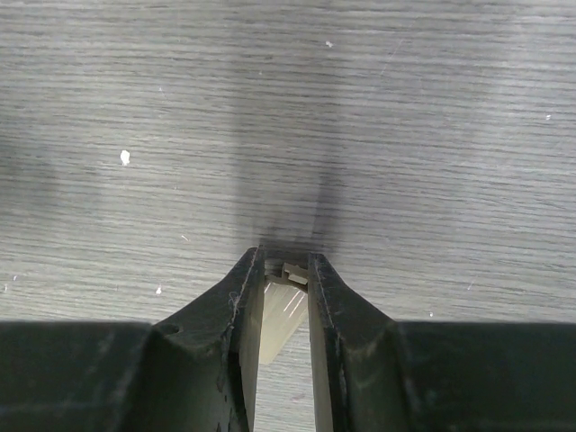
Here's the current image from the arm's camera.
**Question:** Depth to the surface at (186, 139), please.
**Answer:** about 13.6 centimeters

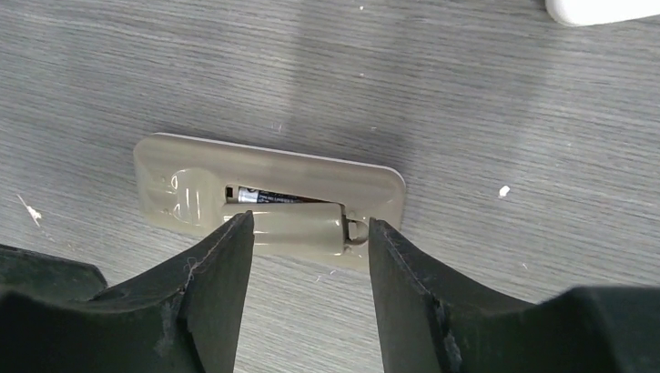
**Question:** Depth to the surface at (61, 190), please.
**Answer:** about 23.3 centimeters

